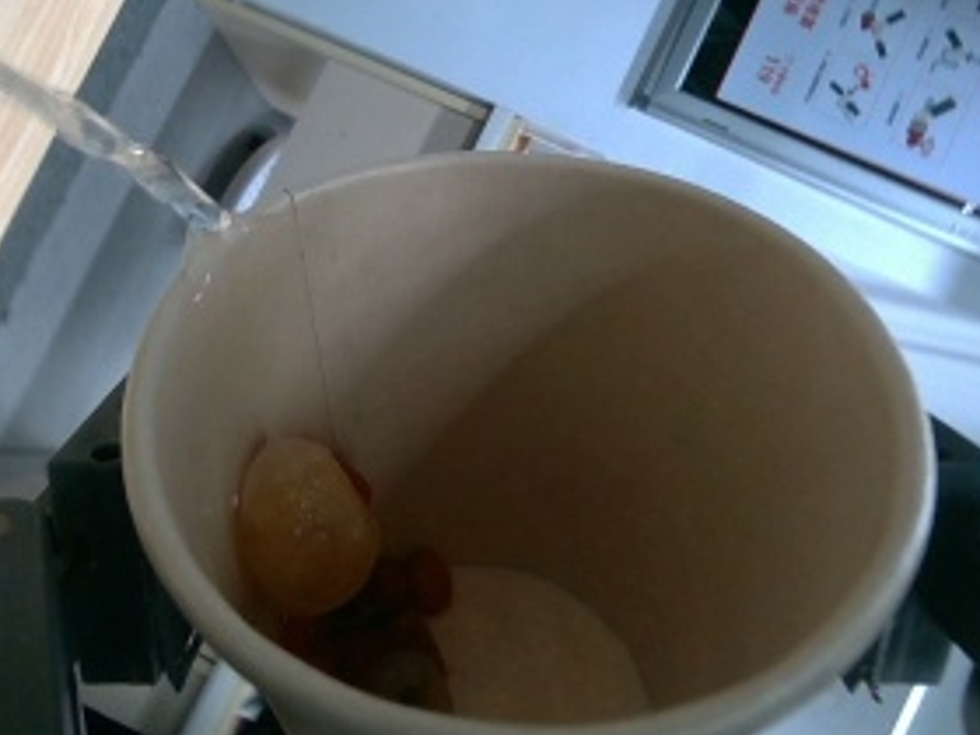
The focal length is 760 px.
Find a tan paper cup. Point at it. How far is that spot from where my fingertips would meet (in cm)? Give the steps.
Where the fingertips would meet: pixel (477, 366), depth ≈ 11.2 cm
Tan paper cup: pixel (596, 372), depth ≈ 11.8 cm
Forward = object depth - fingertip depth = 11.8 - 11.2 = 0.6 cm
Right of the fingertips ≈ 1.9 cm
Down from the fingertips ≈ 0.1 cm
Total distance = sqrt(forward^2 + right^2 + down^2) = sqrt(0.6^2 + 1.9^2 + 0.1^2) = 2.0 cm
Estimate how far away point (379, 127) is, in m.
1.517
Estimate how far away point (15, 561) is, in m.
0.062
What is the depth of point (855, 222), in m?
1.381
